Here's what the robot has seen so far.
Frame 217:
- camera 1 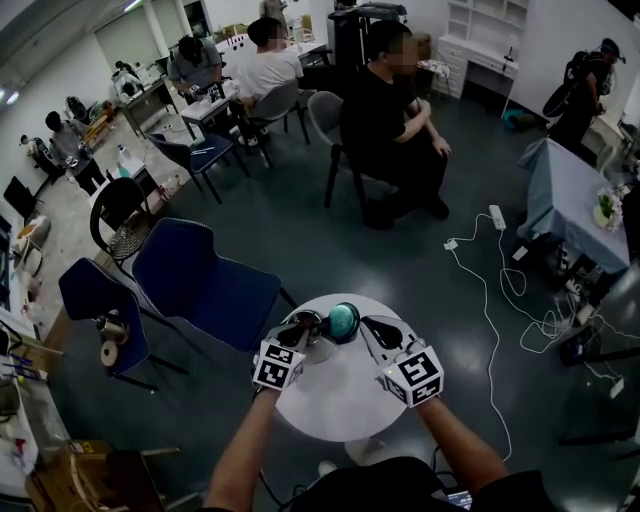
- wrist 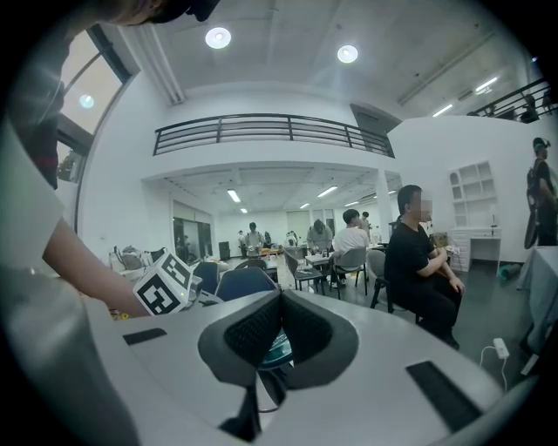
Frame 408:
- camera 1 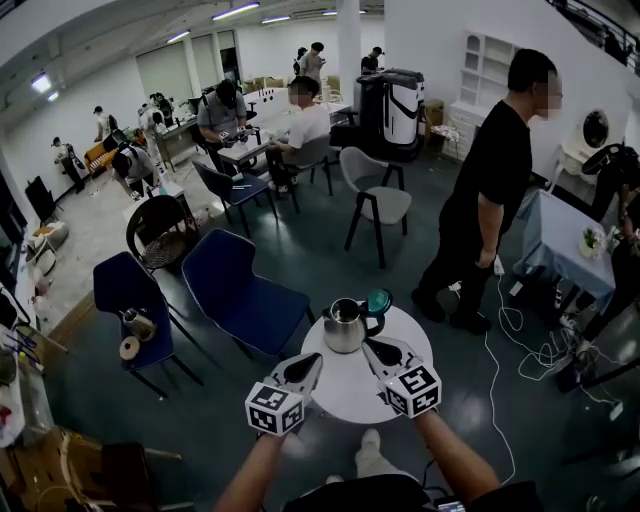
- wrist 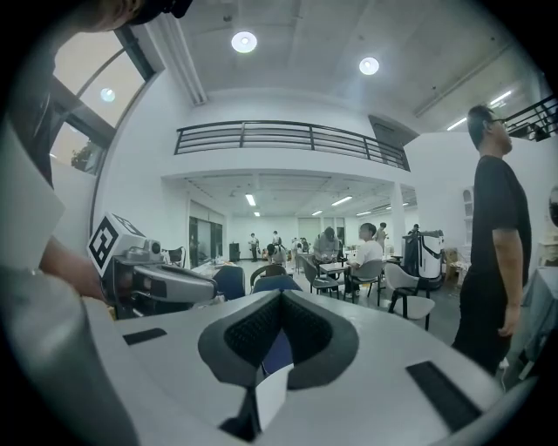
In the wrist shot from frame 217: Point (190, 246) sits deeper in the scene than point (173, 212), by 1.04 meters.
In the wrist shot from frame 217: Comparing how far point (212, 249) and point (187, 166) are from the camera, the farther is point (212, 249).
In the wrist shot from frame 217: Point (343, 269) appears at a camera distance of 1.79 meters.
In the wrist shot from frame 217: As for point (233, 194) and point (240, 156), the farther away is point (233, 194).
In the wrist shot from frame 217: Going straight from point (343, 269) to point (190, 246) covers 5.23 meters.
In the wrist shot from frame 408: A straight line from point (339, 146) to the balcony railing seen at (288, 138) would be 1.33 meters long.
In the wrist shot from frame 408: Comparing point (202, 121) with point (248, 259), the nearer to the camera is point (202, 121).
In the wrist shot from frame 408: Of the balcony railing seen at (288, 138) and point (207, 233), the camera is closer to the balcony railing seen at (288, 138).
